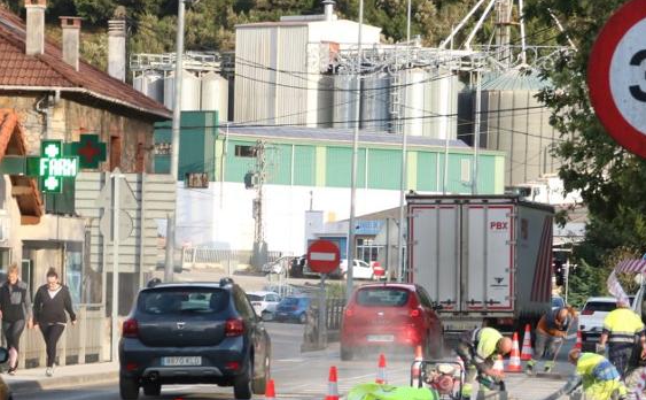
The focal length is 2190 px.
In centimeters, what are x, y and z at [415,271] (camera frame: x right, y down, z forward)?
(219, 169, 5150)

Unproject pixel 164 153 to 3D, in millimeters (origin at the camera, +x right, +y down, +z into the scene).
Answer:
(-4905, -1436, 67949)

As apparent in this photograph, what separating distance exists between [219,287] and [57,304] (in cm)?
881

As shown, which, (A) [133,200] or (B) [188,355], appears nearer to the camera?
(B) [188,355]

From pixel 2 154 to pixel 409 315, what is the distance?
337 inches

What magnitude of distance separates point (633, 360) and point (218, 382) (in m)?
6.20

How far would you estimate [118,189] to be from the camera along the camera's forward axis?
43748 millimetres

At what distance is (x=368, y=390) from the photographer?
48.9 feet

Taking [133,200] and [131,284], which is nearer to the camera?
[133,200]

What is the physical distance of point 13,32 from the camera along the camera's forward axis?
53932 millimetres

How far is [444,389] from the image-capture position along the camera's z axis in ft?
99.5

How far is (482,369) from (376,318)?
547 inches

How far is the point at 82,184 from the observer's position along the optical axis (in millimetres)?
46352

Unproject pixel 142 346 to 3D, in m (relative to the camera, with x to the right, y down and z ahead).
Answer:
(-2.58, 2.09, 31.29)

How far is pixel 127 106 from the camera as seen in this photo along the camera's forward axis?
188 feet

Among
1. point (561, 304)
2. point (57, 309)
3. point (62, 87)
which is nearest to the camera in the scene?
point (57, 309)

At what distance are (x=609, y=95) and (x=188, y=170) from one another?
214 feet

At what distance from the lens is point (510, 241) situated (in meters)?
51.1

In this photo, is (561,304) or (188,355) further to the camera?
(561,304)

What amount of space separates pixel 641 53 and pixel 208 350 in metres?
22.2

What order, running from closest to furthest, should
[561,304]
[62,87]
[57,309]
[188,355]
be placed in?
[188,355], [57,309], [62,87], [561,304]

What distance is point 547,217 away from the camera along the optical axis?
57.2 meters

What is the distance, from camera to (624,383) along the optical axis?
99.7 feet
